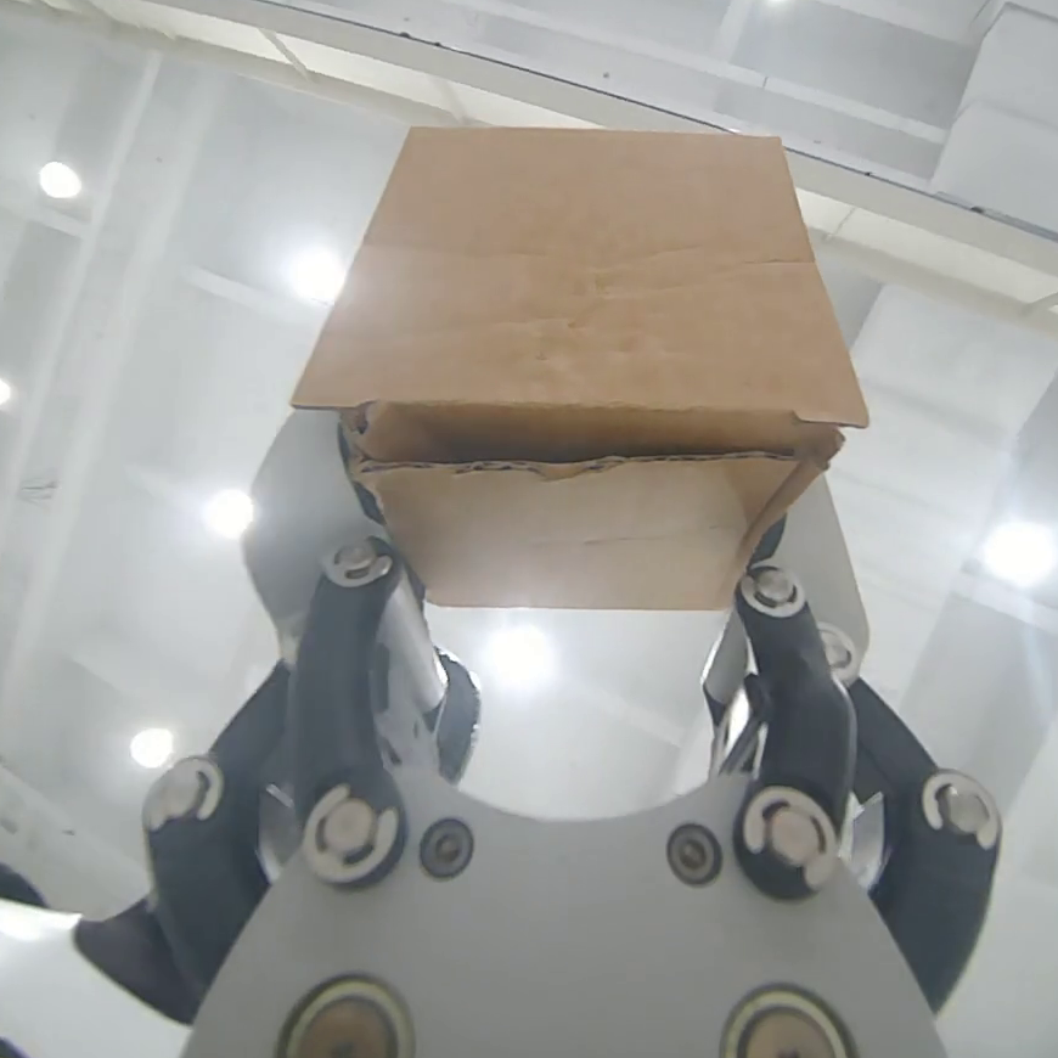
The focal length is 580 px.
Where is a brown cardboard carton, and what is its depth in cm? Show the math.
Pixel: (579, 354)
Edges: (308, 363), (853, 373)
Span in pixels = √((853 − 308)² + (373 − 363)²) = 545 px
Actual span ≈ 8.2 cm
Distance from the camera = focal length × actual span ÷ span in pixels = 580 × 8.2 ÷ 545 = 8.7 cm
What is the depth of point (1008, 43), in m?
4.736
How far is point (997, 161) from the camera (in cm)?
476.9
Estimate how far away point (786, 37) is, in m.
5.863
